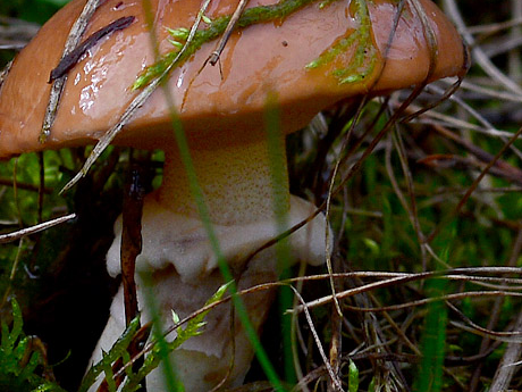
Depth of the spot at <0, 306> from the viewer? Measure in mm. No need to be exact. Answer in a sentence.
The estimated depth of the spot at <0, 306> from the camera is 238mm.
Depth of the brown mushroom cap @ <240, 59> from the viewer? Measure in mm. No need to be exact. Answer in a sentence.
The estimated depth of the brown mushroom cap @ <240, 59> from the camera is 180mm.
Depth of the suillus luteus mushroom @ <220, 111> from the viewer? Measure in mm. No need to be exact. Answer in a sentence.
The estimated depth of the suillus luteus mushroom @ <220, 111> from the camera is 178mm.
